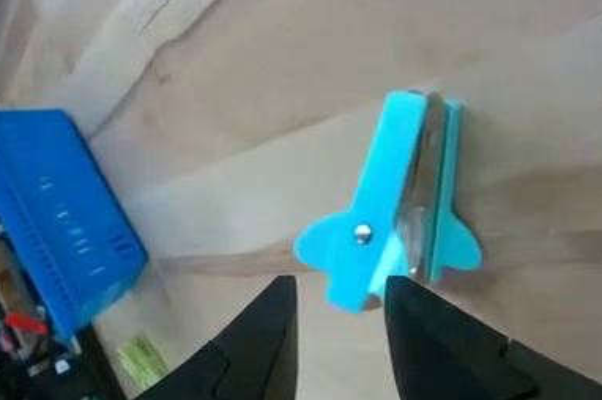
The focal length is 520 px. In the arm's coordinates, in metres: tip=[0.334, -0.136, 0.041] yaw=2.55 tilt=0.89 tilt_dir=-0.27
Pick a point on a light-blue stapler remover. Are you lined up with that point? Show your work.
Light-blue stapler remover: pixel (394, 205)
Spot straight below the gripper: (494, 213)
Error right in the picture ≈ -0.010 m
Error up in the picture ≈ 0.011 m
Picture right, in the arm's axes = (cos(yaw), sin(yaw)) = (cos(2.55), sin(2.55)) = (-0.830, 0.558)
Picture up, in the arm's axes = (-sin(yaw), cos(yaw)) = (-0.558, -0.830)
Move = error right × picture right + error up × picture up = -0.010 × (-0.830, 0.558) + 0.011 × (-0.558, -0.830) = (0.002, -0.015) m
Goal = tip + move = (0.334, -0.136) + (0.002, -0.015) = (0.336, -0.151) m
Length of the move = √(0.002² + (-0.015)²) = 0.015 m
Lined up (within 0.02 m)? 0.015 < 0.02, so yes
